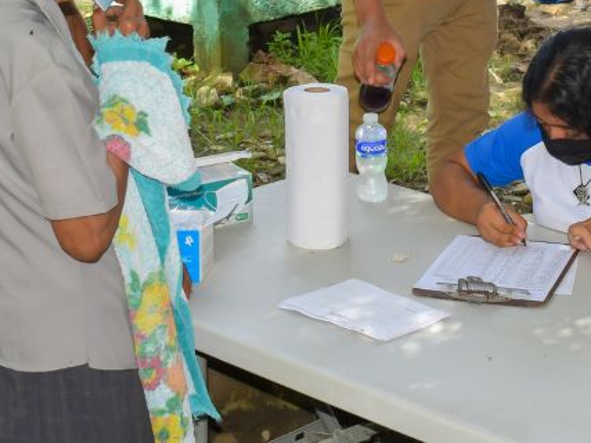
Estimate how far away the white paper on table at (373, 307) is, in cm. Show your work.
Endpoints: (279, 304), (447, 315)
Real size: about 28.2 cm
Apparent size = sqrt((447 - 279)^2 + (315 - 304)^2) = 168 px
Focal length: about 1540 px
Distance = focal length * real size / apparent size = 1540 * 28.2 / 168 = 258.5 cm
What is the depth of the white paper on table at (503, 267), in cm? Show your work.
Endpoints: (429, 266), (567, 277)
Real size: about 25.0 cm
Apparent size = sqrt((567 - 429)^2 + (277 - 266)^2) = 138 px
Distance = focal length * real size / apparent size = 1540 * 25.0 / 138 = 279.0 cm
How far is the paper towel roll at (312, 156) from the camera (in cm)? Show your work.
Endpoints: (315, 82), (319, 251)
Real size: about 31.7 cm
Apparent size = sqrt((319 - 315)^2 + (251 - 82)^2) = 169 px
Distance = focal length * real size / apparent size = 1540 * 31.7 / 169 = 288.9 cm
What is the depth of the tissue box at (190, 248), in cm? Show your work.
Endpoints: (185, 209), (198, 288)
Real size: about 14.1 cm
Apparent size = sqrt((198 - 185)^2 + (288 - 209)^2) = 80 px
Distance = focal length * real size / apparent size = 1540 * 14.1 / 80 = 271.4 cm
